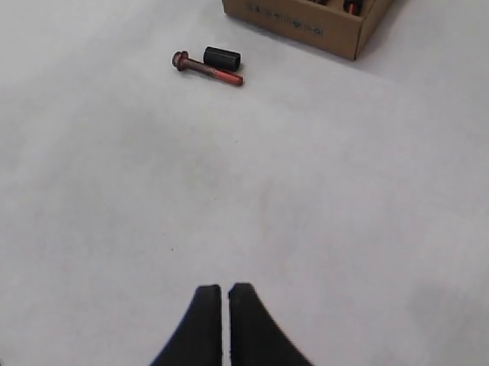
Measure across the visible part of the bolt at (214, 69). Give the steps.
Physical size ≈ 7.4 cm
Opposite edges: (172, 58), (241, 77)
Size in the image = √((241 - 172)² + (77 - 58)²) = 72 px
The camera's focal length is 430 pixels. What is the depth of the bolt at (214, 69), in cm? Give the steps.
Depth = focal length × physical size / size in the image = 430 × 7.4 / 72 = 44.2 cm
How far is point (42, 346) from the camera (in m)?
0.35
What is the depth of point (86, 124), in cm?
43.4
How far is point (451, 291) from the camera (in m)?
0.32
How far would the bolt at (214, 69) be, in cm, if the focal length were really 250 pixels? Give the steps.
Depth = focal length × physical size / size in the image = 250 × 7.4 / 72 = 25.7 cm
